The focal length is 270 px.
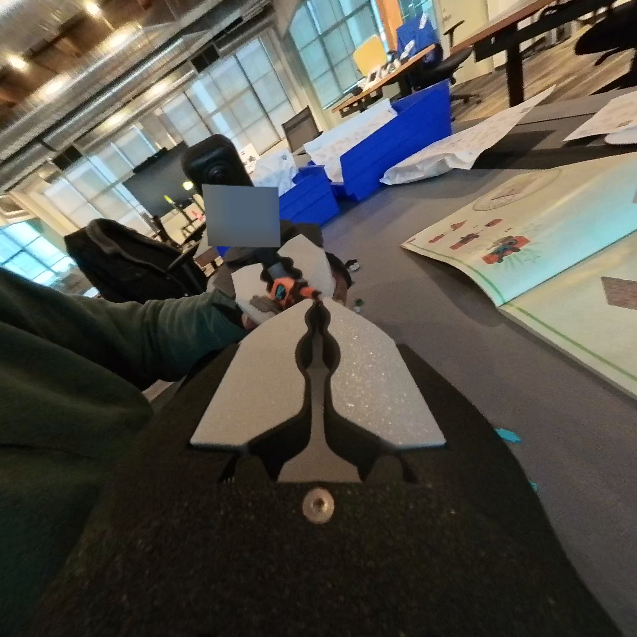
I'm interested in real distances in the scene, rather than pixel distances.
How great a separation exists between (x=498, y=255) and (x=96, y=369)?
1.347 ft

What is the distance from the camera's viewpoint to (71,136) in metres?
4.40

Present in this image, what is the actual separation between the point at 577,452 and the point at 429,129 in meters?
0.65

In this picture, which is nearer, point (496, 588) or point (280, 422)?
point (496, 588)

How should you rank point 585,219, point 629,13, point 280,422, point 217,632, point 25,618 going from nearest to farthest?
point 217,632, point 280,422, point 25,618, point 585,219, point 629,13

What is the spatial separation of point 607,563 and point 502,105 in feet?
13.11

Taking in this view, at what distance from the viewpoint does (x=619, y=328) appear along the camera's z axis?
0.550 feet

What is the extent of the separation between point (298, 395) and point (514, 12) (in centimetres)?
223.5

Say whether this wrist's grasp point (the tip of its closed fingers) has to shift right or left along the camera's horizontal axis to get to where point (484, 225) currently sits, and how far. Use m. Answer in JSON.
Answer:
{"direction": "right", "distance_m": 0.175}

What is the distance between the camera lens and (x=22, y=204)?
4.95 metres

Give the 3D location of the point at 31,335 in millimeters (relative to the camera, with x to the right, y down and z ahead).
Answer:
(-264, 16, 245)

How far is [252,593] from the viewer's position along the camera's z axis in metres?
0.04

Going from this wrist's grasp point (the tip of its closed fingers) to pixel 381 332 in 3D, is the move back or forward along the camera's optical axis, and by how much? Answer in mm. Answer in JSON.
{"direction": "back", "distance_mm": 43}

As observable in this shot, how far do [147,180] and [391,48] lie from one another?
14.595ft

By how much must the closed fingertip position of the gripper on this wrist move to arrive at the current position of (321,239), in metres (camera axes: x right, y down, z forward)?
(0.002, -0.051, 0.058)

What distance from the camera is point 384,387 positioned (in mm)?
79

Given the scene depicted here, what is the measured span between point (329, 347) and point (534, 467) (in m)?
0.14

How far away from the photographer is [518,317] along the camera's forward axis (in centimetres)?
20.6

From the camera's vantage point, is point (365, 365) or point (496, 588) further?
point (365, 365)

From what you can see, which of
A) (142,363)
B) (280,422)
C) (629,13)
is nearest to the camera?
(280,422)

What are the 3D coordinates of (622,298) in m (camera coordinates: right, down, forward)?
(0.203, -0.013, 0.179)

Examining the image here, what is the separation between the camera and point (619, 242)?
208 mm

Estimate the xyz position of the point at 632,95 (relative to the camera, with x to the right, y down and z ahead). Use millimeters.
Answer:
(394, -280, 335)

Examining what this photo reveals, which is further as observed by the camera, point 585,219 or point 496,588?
point 585,219

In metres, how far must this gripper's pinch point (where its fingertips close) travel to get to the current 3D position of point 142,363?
0.34

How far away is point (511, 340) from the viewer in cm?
20.0

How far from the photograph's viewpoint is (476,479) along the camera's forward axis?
5.7 centimetres
